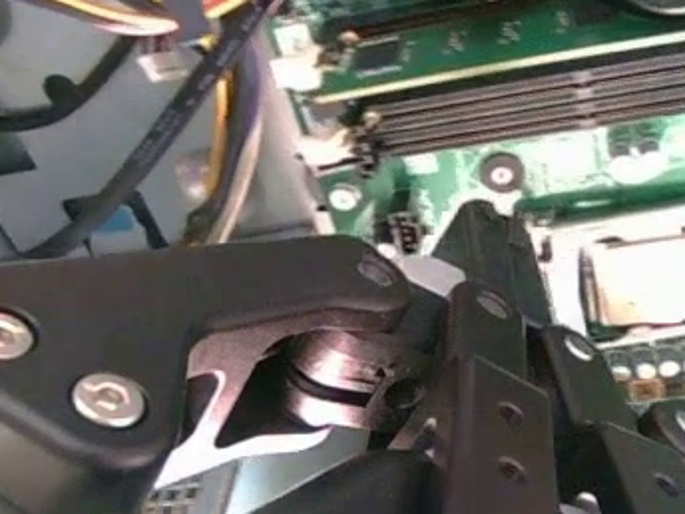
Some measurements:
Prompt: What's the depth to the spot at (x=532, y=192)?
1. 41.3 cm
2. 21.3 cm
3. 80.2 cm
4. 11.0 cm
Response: 2. 21.3 cm

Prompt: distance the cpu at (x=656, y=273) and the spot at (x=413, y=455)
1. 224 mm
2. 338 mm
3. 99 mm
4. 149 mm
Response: 4. 149 mm

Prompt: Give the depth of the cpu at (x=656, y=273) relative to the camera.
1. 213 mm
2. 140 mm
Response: 1. 213 mm

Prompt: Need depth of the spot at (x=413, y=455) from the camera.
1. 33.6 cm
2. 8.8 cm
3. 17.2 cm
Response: 2. 8.8 cm

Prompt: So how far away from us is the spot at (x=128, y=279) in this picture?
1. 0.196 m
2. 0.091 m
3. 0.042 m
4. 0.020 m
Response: 2. 0.091 m

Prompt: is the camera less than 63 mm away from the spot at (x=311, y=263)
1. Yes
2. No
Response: 2. No

